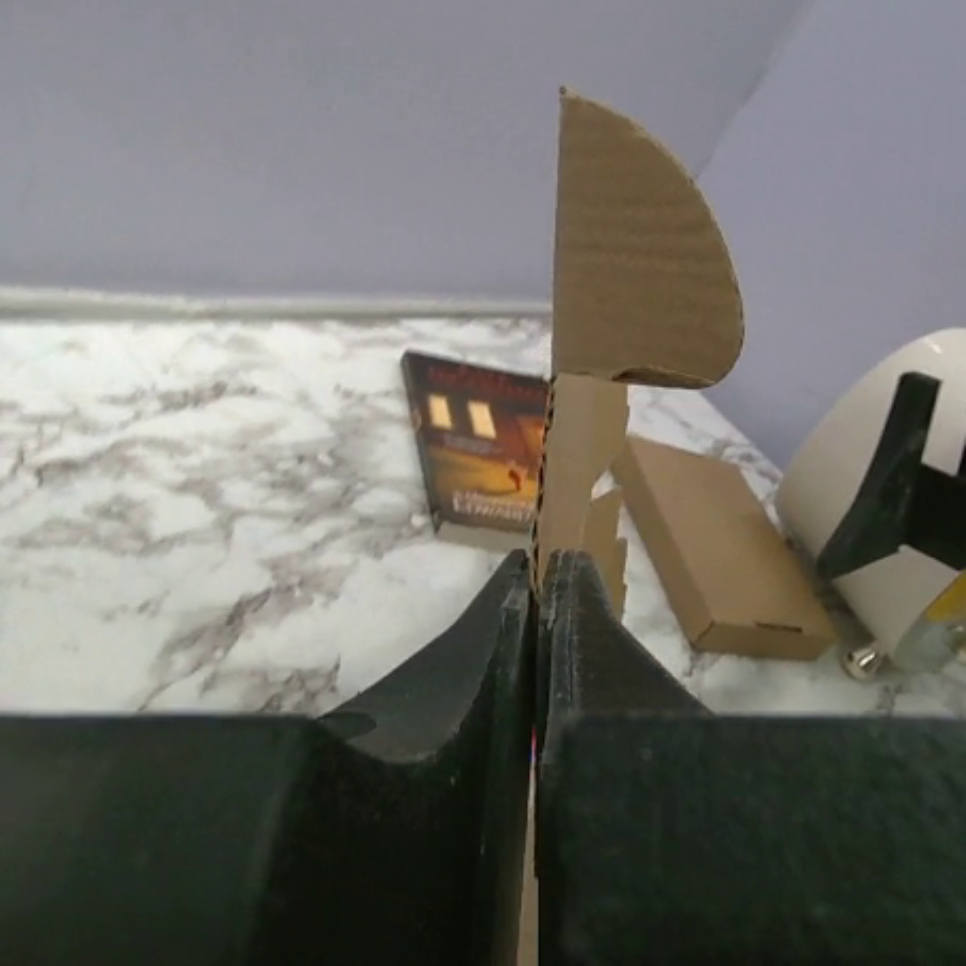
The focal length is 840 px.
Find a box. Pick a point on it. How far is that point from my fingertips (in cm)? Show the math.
Where the fingertips would meet: pixel (546, 570), depth ≈ 14.9 cm
Box: pixel (737, 588), depth ≈ 62.5 cm
Ahead = object depth - fingertip depth = 62.5 - 14.9 = 47.6 cm
Right of the fingertips ≈ 12.0 cm
Down from the fingertips ≈ 7.3 cm
Straight-line distance = √(ahead² + right² + down²) = √(47.6² + 12.0² + 7.3²) = 49.6 cm
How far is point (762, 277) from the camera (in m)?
0.94
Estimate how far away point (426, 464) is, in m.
0.58
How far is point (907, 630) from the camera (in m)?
0.62
